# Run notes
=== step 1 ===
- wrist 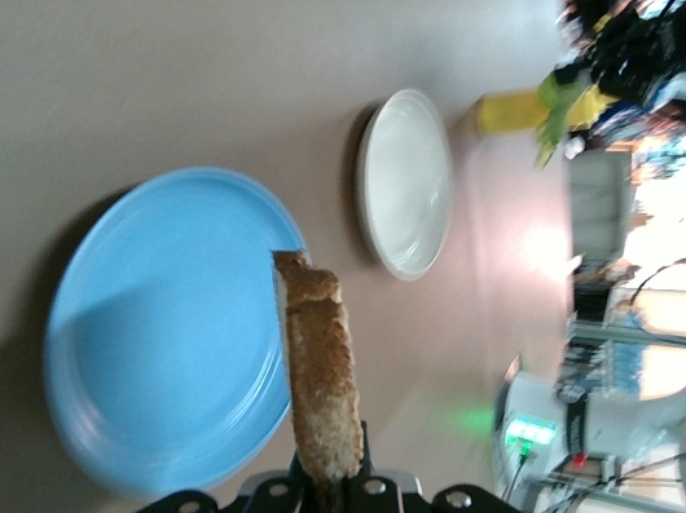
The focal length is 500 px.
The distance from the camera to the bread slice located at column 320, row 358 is 5.0 in.
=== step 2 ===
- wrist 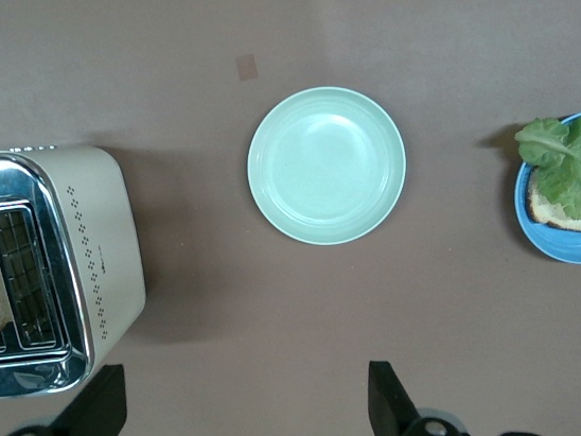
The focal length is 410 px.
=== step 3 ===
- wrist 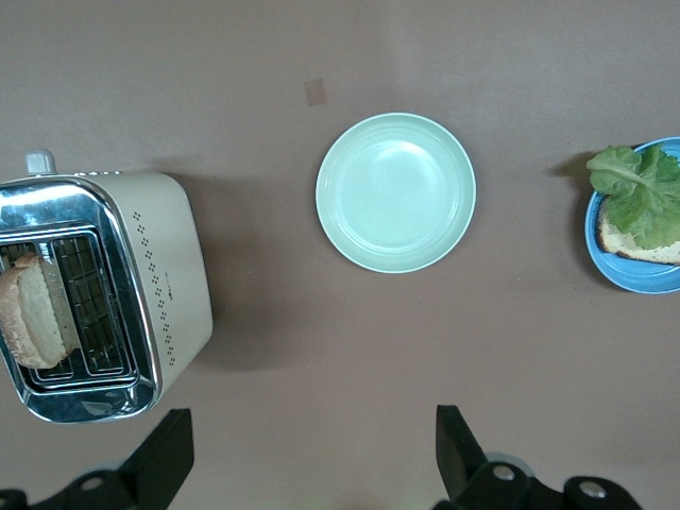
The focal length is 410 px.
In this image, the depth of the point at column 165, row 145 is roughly 20.9 in.
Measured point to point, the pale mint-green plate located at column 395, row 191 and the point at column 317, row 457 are 16.6 in apart.
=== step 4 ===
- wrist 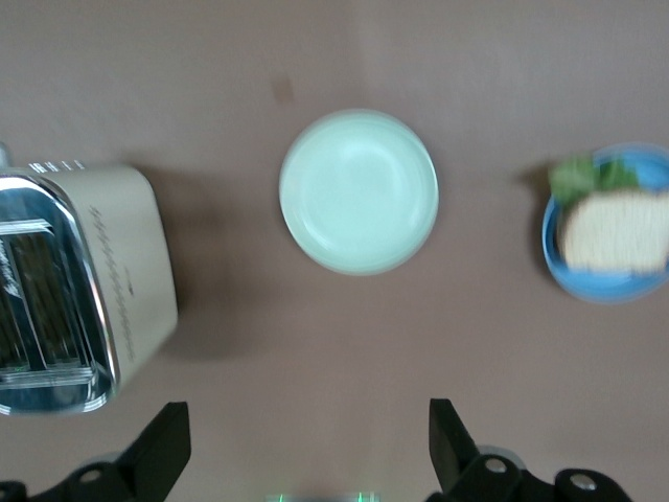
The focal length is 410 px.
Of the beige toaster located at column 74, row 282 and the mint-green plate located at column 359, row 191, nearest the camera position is the beige toaster.
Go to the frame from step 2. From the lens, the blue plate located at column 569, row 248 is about 21.8 in away.
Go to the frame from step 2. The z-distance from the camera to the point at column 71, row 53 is 20.2 in.
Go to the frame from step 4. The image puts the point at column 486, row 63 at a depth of 19.5 in.
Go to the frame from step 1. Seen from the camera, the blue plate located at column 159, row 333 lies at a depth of 12.2 in.
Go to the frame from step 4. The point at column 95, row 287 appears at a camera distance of 15.3 in.
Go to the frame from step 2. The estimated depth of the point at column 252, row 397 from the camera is 24.3 in.
